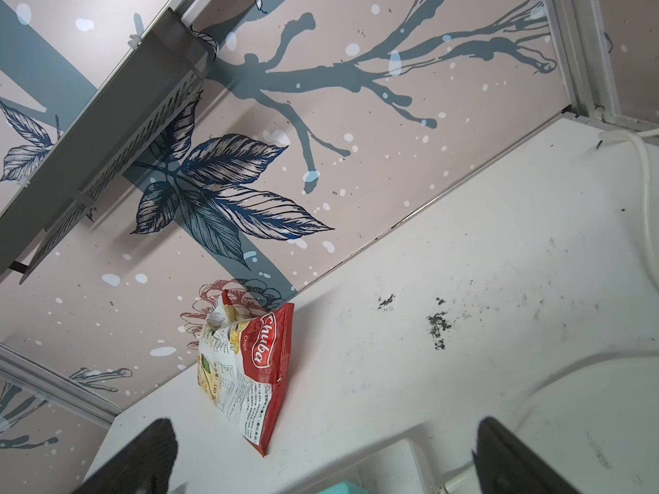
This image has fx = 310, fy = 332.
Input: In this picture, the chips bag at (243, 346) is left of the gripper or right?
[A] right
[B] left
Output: B
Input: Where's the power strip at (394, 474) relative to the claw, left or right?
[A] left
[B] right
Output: B
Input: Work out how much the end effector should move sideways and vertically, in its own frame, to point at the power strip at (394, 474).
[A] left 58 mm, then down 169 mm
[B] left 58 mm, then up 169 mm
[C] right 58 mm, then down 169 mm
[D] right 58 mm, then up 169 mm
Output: C
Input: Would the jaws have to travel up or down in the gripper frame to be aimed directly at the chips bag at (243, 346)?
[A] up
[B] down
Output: B
